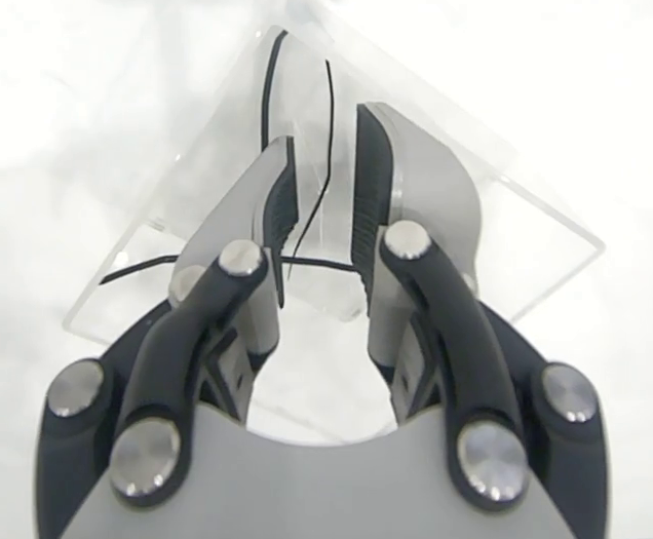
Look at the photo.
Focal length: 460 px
Input: 26 centimetres — is point column 241, row 77 closer than that to the camera?
Output: yes
Input: Let me know the depth of point column 599, row 91. Use centimeters. No need to be exact. Say it as you would aloud.
Output: thirteen centimetres
Input: What is the depth value of point column 122, row 133 in centimeters? No need to be exact. Say it as you would aloud.
Output: thirteen centimetres
Input: Camera-wise, point column 453, row 71 or point column 363, row 371, which is closer?
Output: point column 453, row 71
